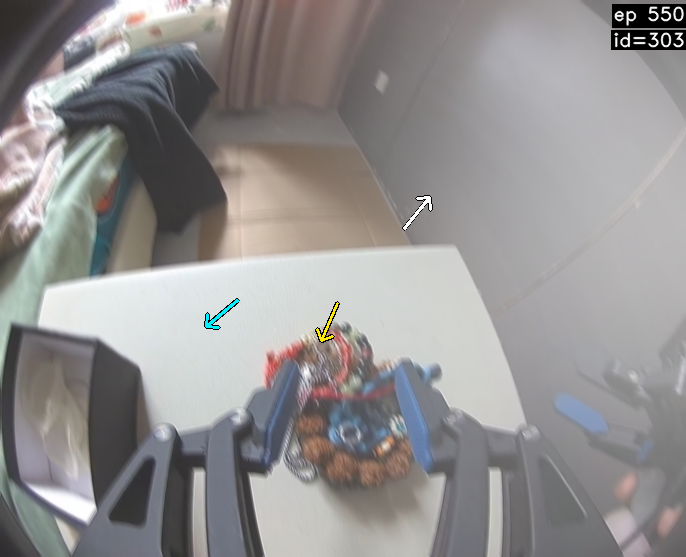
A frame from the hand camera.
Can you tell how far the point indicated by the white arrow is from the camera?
767 mm
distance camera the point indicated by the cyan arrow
168 mm
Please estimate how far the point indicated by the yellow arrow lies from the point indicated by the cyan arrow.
83 mm
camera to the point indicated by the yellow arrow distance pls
169 mm
